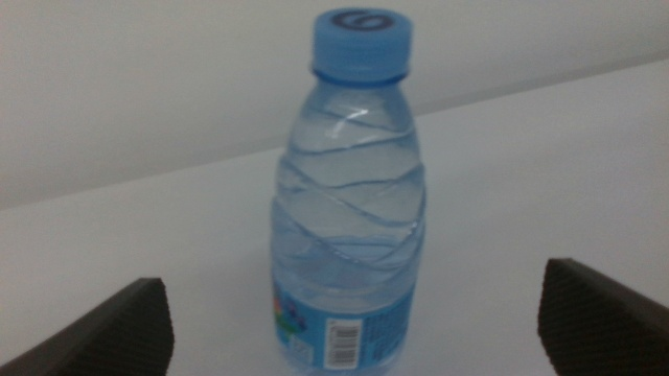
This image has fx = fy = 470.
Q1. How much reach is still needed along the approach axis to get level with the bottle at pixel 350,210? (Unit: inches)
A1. It's 2.3 inches.

